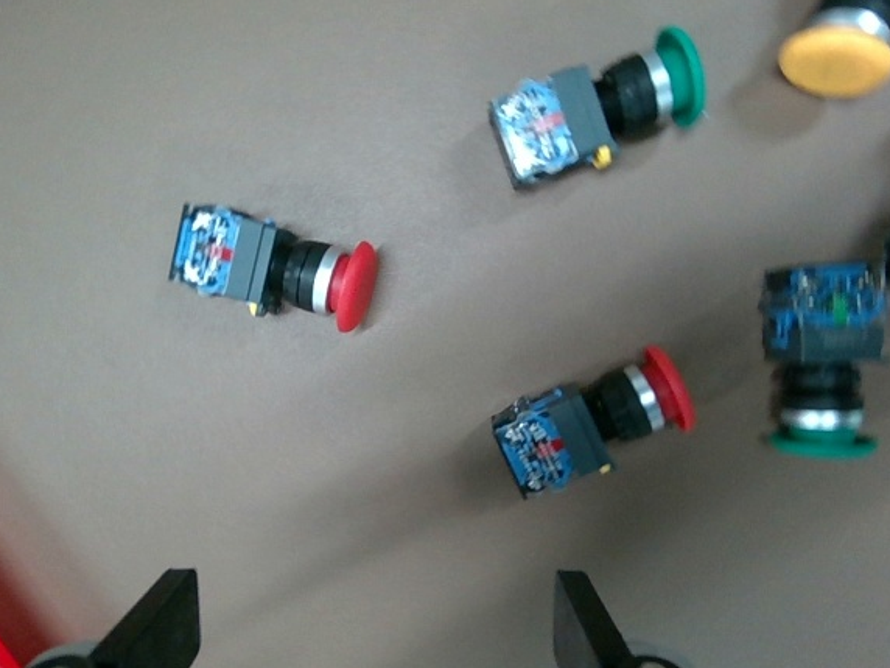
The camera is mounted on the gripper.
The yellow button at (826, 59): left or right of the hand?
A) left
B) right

B)

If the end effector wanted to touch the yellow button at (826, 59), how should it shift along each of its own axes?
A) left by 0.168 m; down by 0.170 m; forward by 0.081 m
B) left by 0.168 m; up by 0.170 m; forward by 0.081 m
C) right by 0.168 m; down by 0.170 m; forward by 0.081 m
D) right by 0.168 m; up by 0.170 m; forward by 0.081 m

D)

